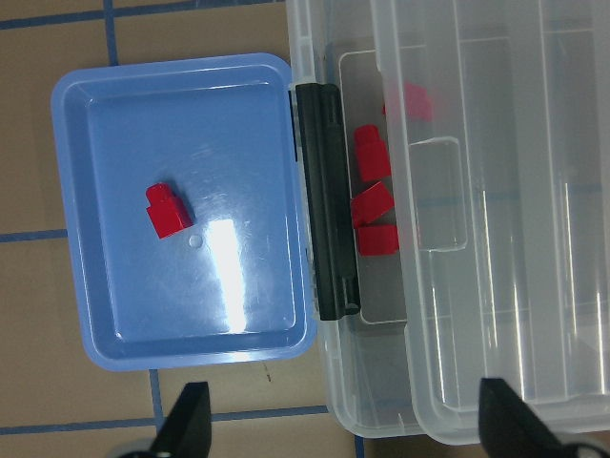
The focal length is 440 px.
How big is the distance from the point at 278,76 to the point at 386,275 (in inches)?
9.83

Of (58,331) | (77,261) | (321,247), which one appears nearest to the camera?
(321,247)

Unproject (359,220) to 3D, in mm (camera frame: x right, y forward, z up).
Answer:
(55, 467, 11)

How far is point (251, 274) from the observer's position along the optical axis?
20.27 inches

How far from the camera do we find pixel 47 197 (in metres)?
0.511

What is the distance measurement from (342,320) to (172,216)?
0.236m

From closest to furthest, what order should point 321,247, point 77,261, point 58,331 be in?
point 321,247 < point 77,261 < point 58,331

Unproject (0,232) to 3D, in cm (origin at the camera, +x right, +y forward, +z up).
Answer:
(-36.0, 51.7, -0.2)

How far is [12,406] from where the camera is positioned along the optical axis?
0.540 m

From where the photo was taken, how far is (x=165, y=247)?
0.514 metres

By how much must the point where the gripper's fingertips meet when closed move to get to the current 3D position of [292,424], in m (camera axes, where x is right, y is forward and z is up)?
(-0.031, 0.375, -0.176)

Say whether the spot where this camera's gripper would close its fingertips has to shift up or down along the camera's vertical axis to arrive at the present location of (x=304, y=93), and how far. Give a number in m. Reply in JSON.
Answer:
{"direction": "up", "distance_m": 0.157}

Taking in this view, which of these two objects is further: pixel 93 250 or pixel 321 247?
pixel 93 250

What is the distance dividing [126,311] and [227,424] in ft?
0.599

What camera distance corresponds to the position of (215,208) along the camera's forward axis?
50.8cm

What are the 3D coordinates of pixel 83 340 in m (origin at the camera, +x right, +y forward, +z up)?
(-0.255, 0.502, -0.124)

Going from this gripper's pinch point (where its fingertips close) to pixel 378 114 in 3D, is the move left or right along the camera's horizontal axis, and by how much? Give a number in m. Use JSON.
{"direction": "right", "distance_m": 0.067}

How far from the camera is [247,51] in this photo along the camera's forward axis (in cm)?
49.0

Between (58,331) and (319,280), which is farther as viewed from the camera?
(58,331)

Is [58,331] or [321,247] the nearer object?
[321,247]

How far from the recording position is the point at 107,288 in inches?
20.37

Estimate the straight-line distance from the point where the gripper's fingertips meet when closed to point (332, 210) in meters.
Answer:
0.185

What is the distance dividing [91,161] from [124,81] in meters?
0.100

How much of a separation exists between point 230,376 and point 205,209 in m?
0.202

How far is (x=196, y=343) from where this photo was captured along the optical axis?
1.703ft

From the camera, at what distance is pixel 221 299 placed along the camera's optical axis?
0.519 metres

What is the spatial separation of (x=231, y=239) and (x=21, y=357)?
0.295 m
